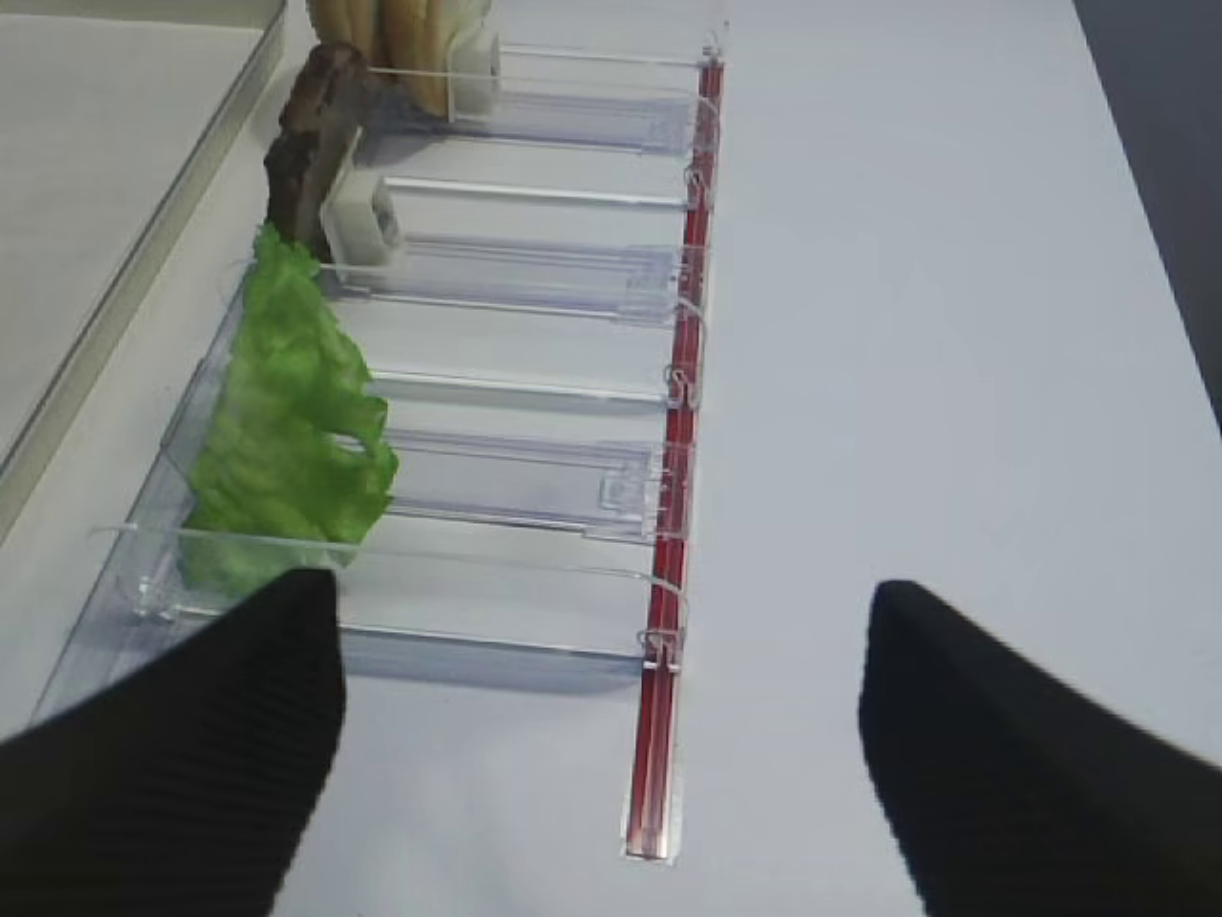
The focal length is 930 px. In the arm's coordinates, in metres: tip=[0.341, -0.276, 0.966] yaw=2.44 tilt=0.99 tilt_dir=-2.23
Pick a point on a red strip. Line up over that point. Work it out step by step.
Red strip: pixel (657, 705)
Going straight down, the gripper lands at: (651, 872)
Offset right in the image ~ 0.002 m
Offset up in the image ~ 0.047 m
Image right, in the arm's axes = (cos(yaw), sin(yaw)) = (cos(2.44), sin(2.44)) = (-0.764, 0.645)
Image up, in the arm's axes = (-sin(yaw), cos(yaw)) = (-0.645, -0.764)
Move = offset right * image right + offset up * image up = 0.002 * (-0.764, 0.645) + 0.047 * (-0.645, -0.764) = (-0.032, -0.035) m
Goal = tip + move = (0.341, -0.276) + (-0.032, -0.035) = (0.309, -0.311) m
Length of the move = sqrt((-0.032)**2 + (-0.035)**2) = 0.047 m
Lined up before moving (within 0.02 m)? 0.047 >= 0.02, so no
